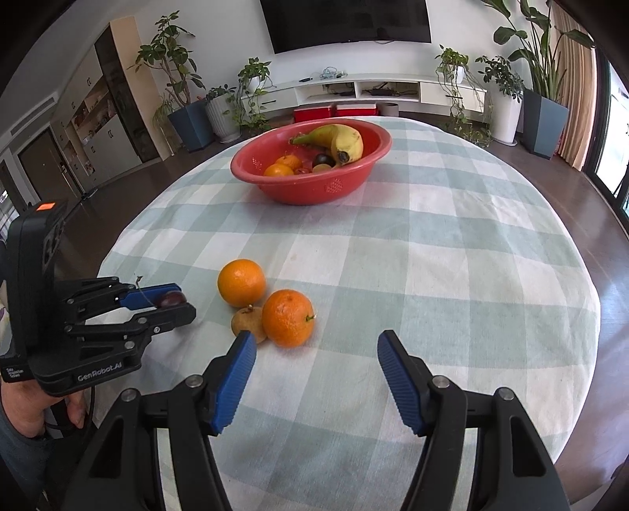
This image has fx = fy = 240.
how far away is pixel [237, 212] from pixel [453, 389]
I need it in millimeters.
287 millimetres
how far away is pixel [153, 162] from pixel [291, 144]
I need it in millimeters.
3289 millimetres
how far away is pixel [314, 134] from pixel [260, 69]
I need it in millimeters.
2041 millimetres
With pixel [314, 134] as zero, what's the depth of pixel [473, 131]? I need it in millimeters.
956 millimetres
Which is farther away in this picture, pixel [237, 212] or pixel [453, 389]?
Pixel [237, 212]
Depth of pixel [291, 144] from the viewer? I need it in millimeters.
314 millimetres
Is pixel [153, 162] nearer to the point the photo was taken from than pixel [260, 69]?
No
